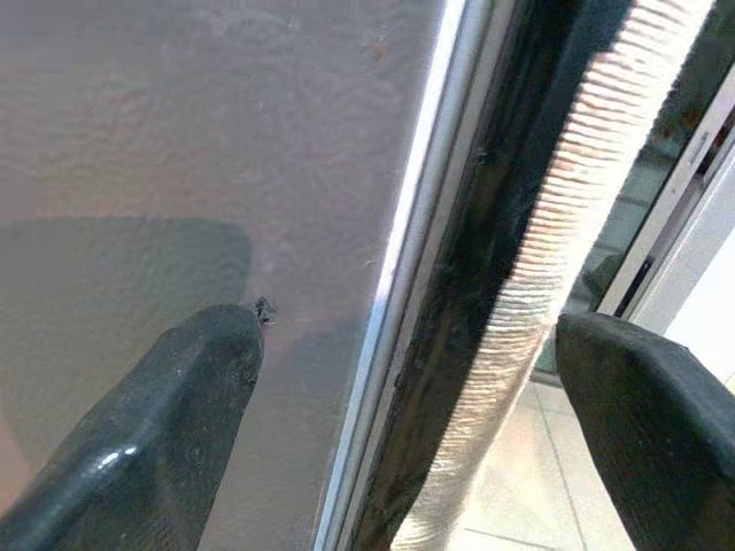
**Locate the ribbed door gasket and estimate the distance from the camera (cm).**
(562, 242), 8.6 cm

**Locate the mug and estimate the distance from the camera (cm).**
I'd need a view that shows the mug, and this one doesn't.

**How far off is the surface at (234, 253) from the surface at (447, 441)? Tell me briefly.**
roughly 6.7 cm

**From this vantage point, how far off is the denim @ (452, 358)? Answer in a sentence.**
I'd need a view that shows the denim, and this one doesn't.

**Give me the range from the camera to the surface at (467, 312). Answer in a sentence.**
The camera is 9.5 cm from the surface at (467, 312).

